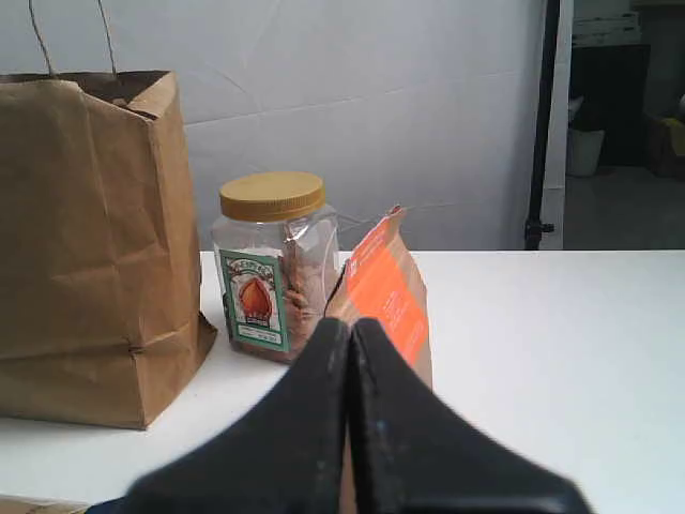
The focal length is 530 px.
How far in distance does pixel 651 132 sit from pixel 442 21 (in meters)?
2.74

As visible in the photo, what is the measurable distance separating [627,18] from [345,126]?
2.64 metres

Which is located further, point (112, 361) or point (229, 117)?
point (229, 117)

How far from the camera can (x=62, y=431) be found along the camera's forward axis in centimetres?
42.6

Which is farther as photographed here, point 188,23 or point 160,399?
point 188,23

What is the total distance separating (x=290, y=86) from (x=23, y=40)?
0.47m

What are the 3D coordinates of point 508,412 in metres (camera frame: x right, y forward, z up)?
(0.133, 0.420, -0.140)

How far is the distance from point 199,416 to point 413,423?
15.91 inches

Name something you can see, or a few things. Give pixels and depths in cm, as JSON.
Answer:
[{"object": "yellow-lidded jar", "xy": [273, 267], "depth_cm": 46.2}, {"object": "brown pouch", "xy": [387, 293], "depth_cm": 32.6}]

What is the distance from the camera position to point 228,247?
475 millimetres

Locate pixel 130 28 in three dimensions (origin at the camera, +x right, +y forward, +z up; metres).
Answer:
(-0.355, 0.895, 0.348)

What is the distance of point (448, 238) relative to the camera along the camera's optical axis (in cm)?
101.3

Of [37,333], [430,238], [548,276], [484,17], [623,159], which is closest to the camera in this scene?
[37,333]

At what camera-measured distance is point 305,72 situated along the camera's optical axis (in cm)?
90.7

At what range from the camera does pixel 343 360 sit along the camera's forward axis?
96 mm

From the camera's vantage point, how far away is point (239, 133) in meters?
0.95

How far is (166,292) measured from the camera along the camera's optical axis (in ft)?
1.36

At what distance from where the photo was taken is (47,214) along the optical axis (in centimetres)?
36.9
